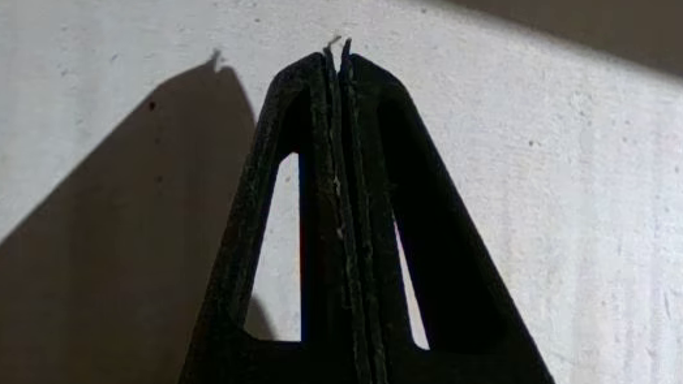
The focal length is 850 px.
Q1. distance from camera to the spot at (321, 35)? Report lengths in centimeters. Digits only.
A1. 16.5

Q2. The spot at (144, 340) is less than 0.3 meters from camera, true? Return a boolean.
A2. True

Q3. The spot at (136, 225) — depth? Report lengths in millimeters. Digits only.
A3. 144

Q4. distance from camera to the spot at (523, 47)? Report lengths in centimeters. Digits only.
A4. 19.4

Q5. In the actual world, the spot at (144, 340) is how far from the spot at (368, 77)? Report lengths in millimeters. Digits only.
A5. 63

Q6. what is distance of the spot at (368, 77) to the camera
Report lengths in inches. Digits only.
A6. 4.5

